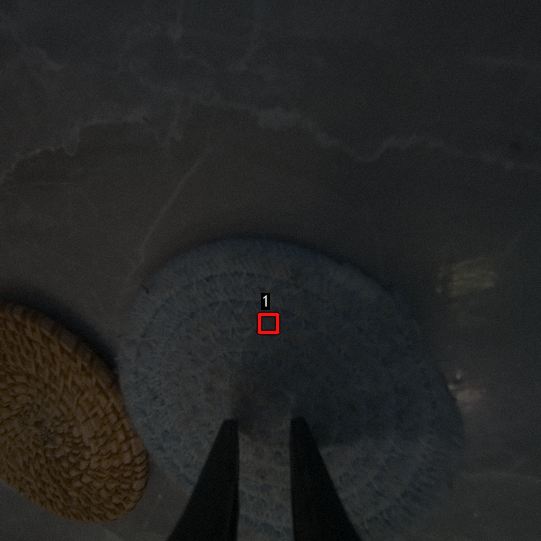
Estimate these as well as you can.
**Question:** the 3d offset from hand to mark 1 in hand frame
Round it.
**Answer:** Should be 0 inches to the right, 1 inch up and 1 inch forward.

